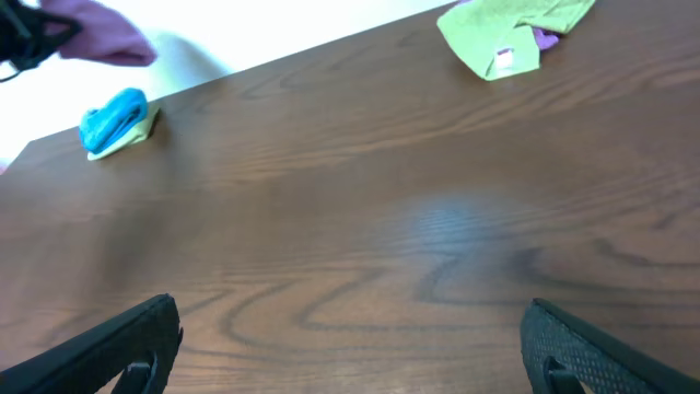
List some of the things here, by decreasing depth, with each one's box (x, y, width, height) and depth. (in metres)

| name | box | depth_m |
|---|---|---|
| blue folded cloth | [79, 88, 70, 67] | 0.733 |
| light green cloth | [438, 0, 157, 81] | 0.499 |

